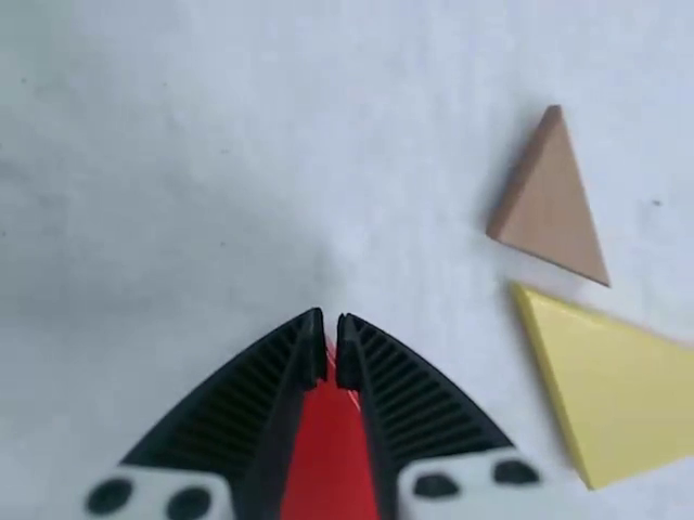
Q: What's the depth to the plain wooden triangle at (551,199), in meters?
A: 0.12 m
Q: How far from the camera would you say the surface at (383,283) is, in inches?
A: 5 in
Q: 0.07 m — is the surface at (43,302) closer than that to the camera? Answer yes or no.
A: no
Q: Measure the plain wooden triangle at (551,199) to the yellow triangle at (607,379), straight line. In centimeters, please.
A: 5 cm
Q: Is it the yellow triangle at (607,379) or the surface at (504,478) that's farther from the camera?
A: the yellow triangle at (607,379)
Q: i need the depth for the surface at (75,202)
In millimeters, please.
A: 126 mm
